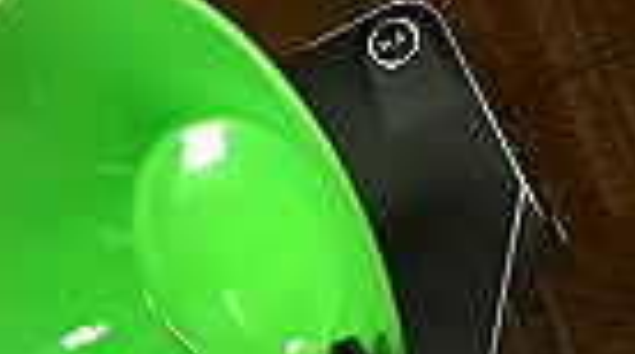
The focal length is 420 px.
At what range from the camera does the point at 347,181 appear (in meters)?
0.098

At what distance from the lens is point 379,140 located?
0.480 m

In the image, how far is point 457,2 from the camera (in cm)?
70.4

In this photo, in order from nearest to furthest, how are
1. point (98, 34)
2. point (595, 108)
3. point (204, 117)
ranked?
point (98, 34), point (204, 117), point (595, 108)

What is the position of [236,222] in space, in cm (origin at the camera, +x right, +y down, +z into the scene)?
(-3.3, 1.9, 16.8)

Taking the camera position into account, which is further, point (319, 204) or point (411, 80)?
point (411, 80)

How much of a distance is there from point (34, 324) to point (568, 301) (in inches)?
29.20

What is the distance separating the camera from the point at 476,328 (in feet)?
1.393

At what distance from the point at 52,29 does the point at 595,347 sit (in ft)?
2.668

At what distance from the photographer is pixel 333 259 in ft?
0.499

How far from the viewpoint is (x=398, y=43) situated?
1.544ft

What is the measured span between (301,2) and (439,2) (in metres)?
0.271

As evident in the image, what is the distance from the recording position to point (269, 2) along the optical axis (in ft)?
2.855

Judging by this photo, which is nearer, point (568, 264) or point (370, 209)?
point (370, 209)

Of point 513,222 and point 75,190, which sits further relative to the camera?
point 513,222

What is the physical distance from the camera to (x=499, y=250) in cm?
42.3

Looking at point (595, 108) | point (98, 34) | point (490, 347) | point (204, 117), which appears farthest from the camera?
point (595, 108)

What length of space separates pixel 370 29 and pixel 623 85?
428mm

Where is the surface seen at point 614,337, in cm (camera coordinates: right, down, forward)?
(45.2, 24.7, 65.7)

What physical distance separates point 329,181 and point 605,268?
28.34 inches

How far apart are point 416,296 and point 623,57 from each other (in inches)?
19.90

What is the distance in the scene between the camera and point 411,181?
466 mm

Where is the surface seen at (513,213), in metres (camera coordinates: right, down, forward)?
(0.196, 0.037, 0.428)
